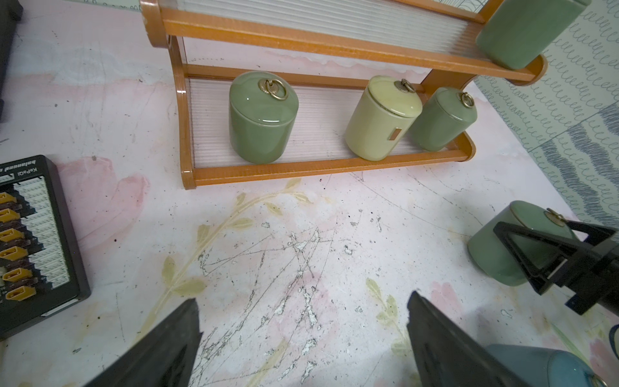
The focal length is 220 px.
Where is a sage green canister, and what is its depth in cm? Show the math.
Position in the image: (263, 97)
Edge pixels: (229, 117), (295, 117)
Span in the image = 295 - 229 = 66 px
Actual span ≈ 6.9 cm
Distance = focal length · actual span / span in the image = 220 · 6.9 / 66 = 23.0 cm
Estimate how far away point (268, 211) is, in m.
0.277
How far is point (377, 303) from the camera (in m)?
0.265
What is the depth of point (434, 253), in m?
0.322
